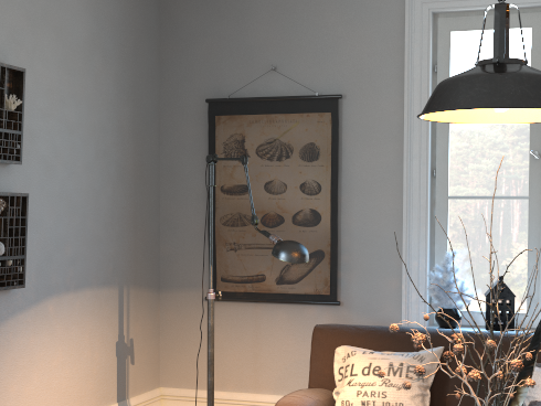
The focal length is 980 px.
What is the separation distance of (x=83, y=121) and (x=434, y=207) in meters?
1.87

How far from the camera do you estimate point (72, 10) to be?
4797 mm

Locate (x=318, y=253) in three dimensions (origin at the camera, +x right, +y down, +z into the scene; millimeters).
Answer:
(261, 274, 5307)

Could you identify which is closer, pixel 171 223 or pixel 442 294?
pixel 442 294

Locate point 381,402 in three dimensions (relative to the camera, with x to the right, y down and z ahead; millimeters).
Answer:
(496, 890, 4323)

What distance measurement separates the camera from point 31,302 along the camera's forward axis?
445 cm

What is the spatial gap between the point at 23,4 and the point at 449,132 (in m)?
2.23

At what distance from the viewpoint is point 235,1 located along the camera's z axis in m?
5.53

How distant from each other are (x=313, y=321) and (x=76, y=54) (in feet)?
6.17

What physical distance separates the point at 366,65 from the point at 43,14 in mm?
1708

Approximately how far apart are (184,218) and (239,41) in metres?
1.05

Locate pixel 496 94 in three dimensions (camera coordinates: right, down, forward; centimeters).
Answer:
(63, -30, 276)

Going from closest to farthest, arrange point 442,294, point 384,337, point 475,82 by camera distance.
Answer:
point 475,82 → point 384,337 → point 442,294

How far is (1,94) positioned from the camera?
4159 millimetres

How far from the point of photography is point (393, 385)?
4.33m

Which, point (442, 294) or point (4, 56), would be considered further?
point (442, 294)

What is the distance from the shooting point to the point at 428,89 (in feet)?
16.9

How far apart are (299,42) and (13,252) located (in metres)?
2.04

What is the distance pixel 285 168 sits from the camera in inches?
212

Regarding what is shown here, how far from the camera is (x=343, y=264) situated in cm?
530

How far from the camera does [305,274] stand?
5334 mm

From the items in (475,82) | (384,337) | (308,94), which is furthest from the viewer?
(308,94)

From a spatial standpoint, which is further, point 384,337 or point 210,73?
point 210,73
